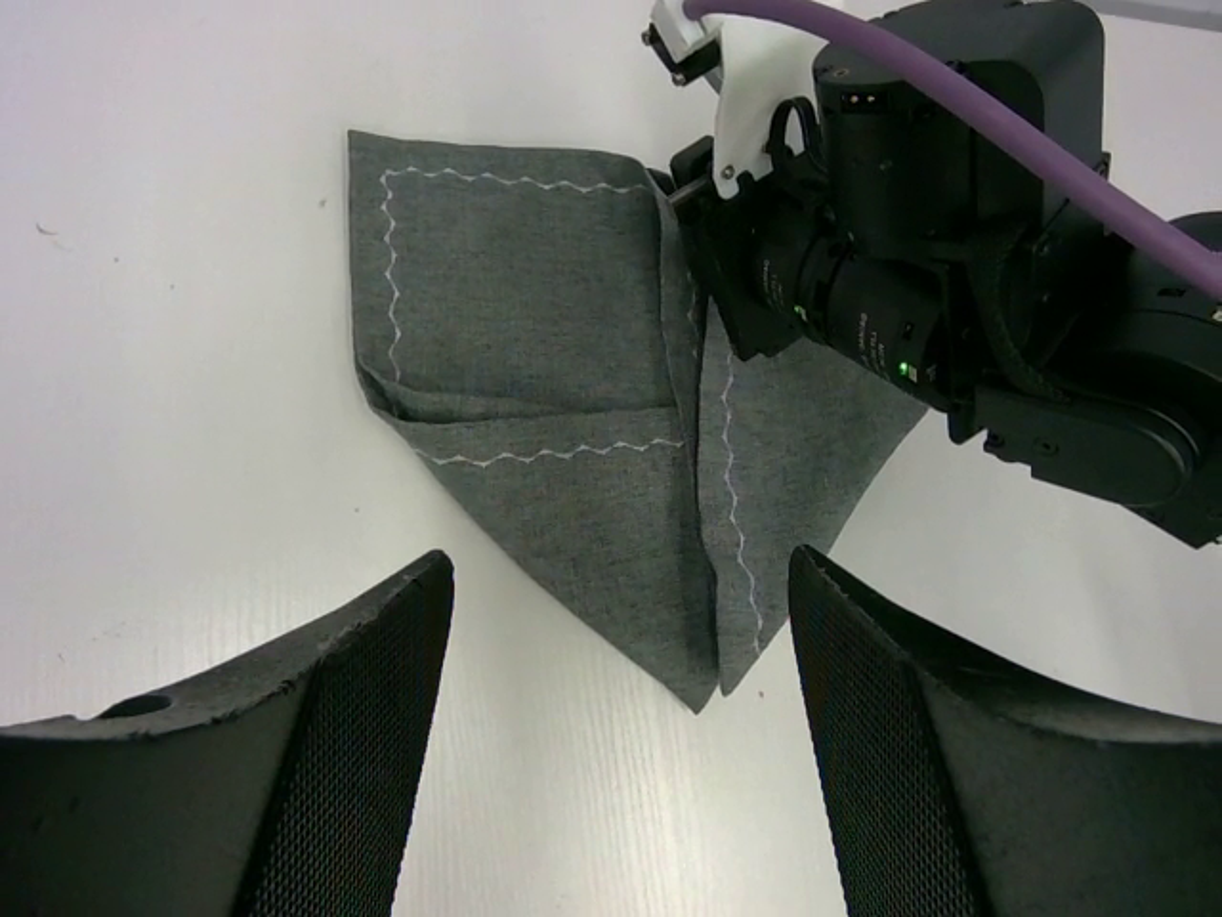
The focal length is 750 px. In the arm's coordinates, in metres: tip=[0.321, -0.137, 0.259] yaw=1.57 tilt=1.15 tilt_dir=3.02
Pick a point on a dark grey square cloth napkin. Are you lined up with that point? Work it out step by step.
Dark grey square cloth napkin: at (652, 472)
Going straight down, the gripper lands at: (486, 617)
Gap right in the picture ≈ 0.085 m
Gap up in the picture ≈ 0.078 m
Picture right, in the arm's axes = (cos(yaw), sin(yaw)) = (cos(1.57), sin(1.57)) = (0.001, 1.000)
Picture up, in the arm's axes = (-sin(yaw), cos(yaw)) = (-1.000, 0.001)
Move = gap right * picture right + gap up * picture up = 0.085 * (0.001, 1.000) + 0.078 * (-1.000, 0.001) = (-0.078, 0.085) m
New position = tip + move = (0.321, -0.137) + (-0.078, 0.085) = (0.243, -0.052) m
Length of the move = sqrt((-0.078)^2 + 0.085^2) = 0.115 m
Lined up (within 0.02 m)? 0.115 >= 0.02, so no
